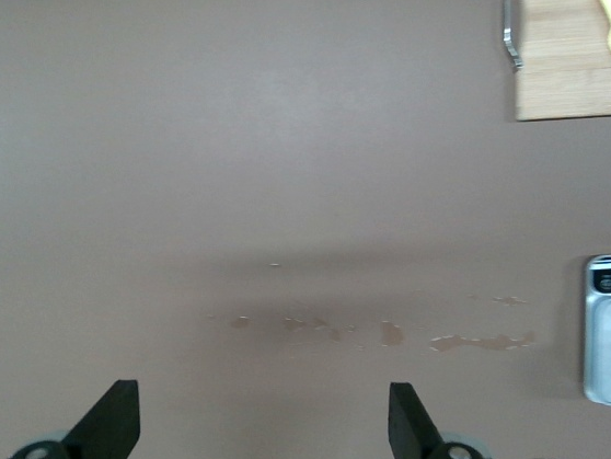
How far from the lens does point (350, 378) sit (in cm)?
59.4

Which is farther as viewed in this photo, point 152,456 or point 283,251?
point 152,456

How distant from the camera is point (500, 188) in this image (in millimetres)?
555

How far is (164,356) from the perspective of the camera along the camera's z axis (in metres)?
0.594

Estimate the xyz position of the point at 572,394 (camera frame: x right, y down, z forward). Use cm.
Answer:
(36.9, 22.9, 59.2)

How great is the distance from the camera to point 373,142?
54.9cm

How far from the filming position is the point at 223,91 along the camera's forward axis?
54.2 centimetres

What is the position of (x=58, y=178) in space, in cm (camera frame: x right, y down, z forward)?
(-33.4, -7.0, 56.0)

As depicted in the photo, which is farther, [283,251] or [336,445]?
[336,445]

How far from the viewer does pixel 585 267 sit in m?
0.566

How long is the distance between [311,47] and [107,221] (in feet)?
1.161

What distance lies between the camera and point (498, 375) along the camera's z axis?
1.936ft

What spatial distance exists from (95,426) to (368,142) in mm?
484

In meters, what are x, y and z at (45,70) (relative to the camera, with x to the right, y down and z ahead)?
(-0.340, -0.208, 0.541)

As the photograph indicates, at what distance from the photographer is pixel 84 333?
591 mm

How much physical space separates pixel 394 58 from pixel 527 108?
177 mm

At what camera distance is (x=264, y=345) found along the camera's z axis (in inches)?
23.20

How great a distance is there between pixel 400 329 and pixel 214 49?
44.2cm

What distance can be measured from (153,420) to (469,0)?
705mm

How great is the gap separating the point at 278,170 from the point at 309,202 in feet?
0.189

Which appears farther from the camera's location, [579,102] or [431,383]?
[431,383]
